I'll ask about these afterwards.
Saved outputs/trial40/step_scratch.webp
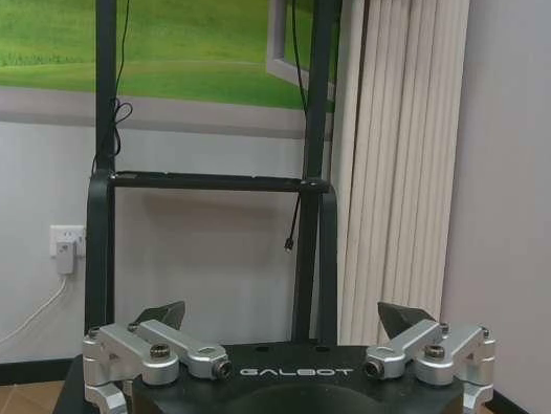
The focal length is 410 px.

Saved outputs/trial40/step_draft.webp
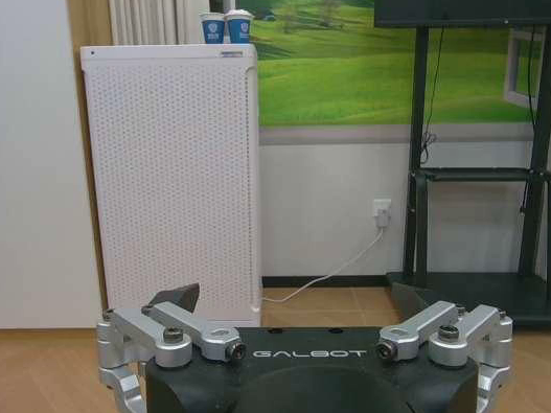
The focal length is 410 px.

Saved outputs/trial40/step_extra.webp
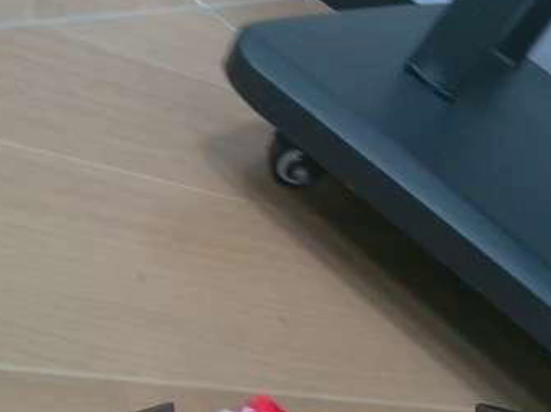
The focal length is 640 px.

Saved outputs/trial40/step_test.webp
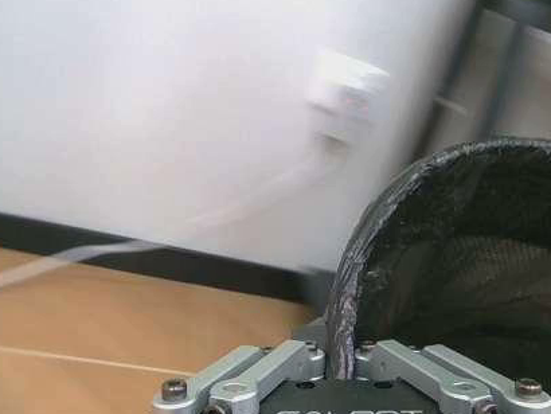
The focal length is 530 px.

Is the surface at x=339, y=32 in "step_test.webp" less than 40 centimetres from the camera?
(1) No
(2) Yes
1
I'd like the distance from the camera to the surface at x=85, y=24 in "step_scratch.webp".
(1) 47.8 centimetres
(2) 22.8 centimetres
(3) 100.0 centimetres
3
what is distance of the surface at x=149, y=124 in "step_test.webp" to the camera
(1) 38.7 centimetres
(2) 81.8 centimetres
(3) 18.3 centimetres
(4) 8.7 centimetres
2
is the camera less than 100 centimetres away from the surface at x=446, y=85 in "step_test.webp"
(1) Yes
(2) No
1
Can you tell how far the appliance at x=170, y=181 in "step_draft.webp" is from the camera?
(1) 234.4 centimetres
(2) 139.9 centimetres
2
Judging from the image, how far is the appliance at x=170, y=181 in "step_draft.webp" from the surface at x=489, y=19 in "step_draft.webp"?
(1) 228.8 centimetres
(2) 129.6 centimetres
2
